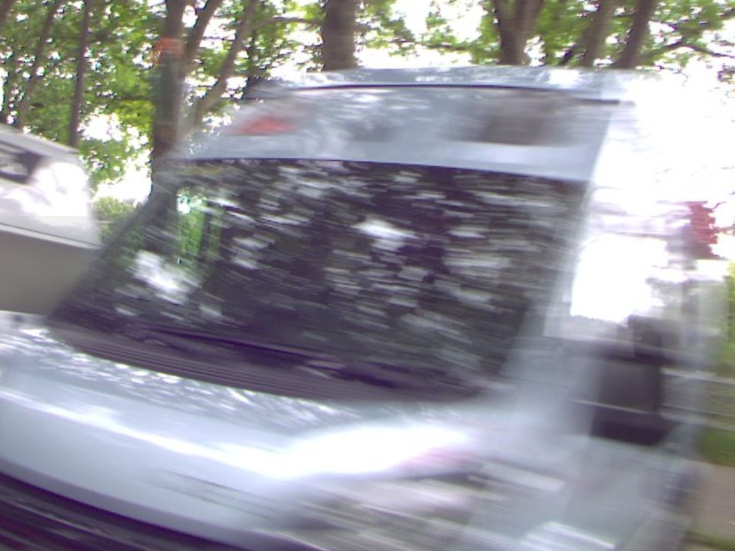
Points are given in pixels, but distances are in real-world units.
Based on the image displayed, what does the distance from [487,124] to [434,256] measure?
3.70 meters

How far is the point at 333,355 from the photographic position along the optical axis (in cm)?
247

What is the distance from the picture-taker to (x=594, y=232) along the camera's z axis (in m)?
2.76

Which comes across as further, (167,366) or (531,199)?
(531,199)

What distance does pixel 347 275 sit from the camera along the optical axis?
4185mm

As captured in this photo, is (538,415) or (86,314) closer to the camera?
(538,415)

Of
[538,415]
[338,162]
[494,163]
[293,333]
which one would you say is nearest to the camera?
[538,415]

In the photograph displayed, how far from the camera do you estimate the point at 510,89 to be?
138 inches

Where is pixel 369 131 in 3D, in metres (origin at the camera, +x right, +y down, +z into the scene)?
(0.00, -0.50, 3.23)

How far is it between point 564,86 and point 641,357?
130 centimetres

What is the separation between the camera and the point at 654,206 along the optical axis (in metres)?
3.31

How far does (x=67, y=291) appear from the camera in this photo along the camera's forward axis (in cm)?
306

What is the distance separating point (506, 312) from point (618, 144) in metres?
0.92

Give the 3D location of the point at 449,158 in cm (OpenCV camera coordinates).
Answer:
(28, -39, 313)

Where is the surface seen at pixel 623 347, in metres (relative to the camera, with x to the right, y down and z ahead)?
(0.76, 0.21, 2.79)

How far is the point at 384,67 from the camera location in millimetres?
4119

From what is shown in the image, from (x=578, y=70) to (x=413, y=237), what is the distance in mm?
2613

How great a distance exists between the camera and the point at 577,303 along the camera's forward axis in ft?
8.44

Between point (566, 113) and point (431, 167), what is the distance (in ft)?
1.85

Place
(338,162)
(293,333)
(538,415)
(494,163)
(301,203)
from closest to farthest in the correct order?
1. (538,415)
2. (293,333)
3. (494,163)
4. (338,162)
5. (301,203)

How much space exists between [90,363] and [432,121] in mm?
1590

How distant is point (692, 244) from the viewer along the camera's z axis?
519cm

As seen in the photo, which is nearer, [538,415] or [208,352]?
[538,415]
